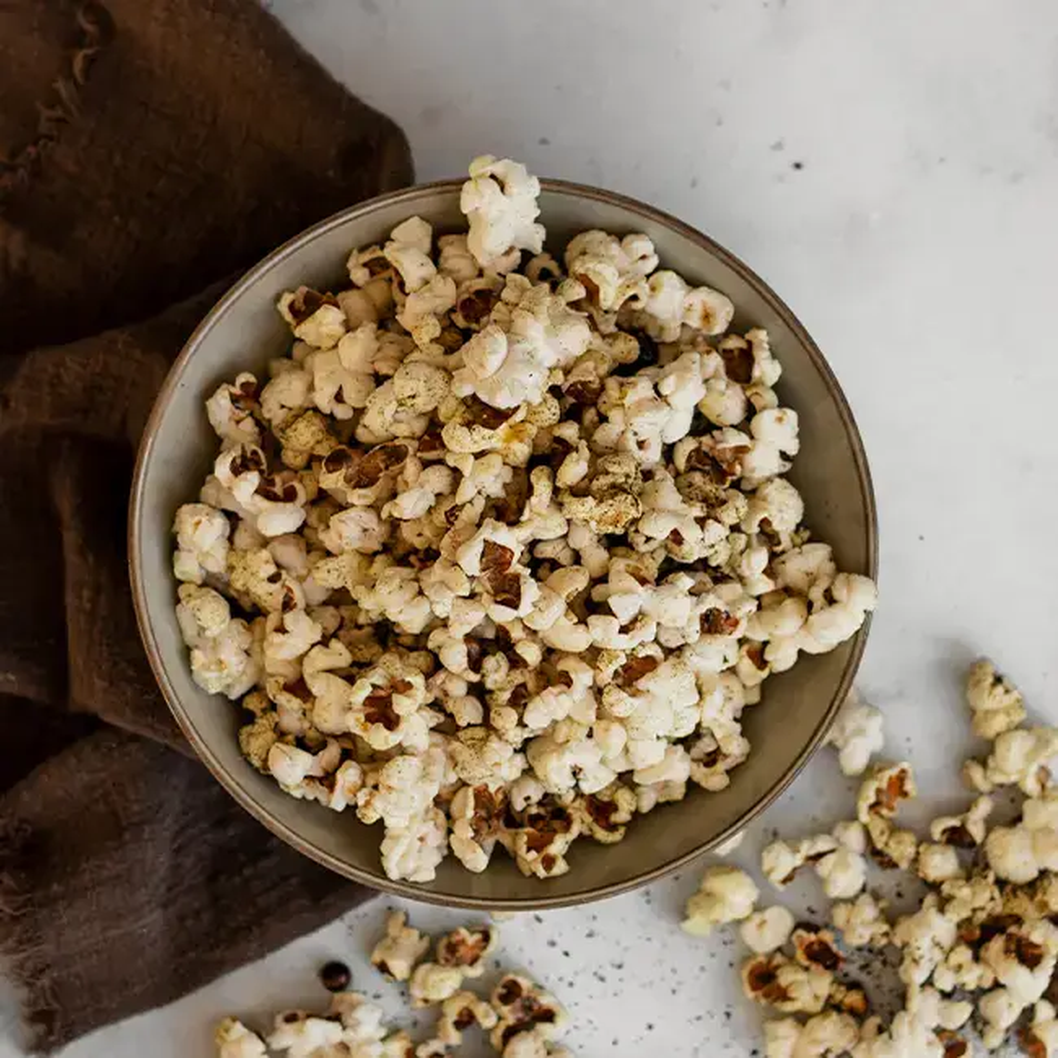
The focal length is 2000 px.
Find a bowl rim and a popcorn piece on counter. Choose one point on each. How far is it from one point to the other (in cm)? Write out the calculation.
Bowl rim: at (277, 822), depth ≈ 48.2 cm
Popcorn piece on counter: at (856, 734), depth ≈ 53.0 cm
Gap across the image ≈ 14.9 cm
Depth gap = 53.0 - 48.2 = 4.8 cm
Distance = sqrt(gap across the image^2 + depth gap^2) = sqrt(14.9^2 + 4.8^2) = 15.7 cm
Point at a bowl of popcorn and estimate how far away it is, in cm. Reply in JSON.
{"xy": [502, 542], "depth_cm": 45.9}
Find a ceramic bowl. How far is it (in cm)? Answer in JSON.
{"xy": [767, 721], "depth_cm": 50.2}
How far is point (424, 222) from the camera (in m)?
0.481
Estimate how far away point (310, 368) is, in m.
0.485
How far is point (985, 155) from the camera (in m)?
0.527
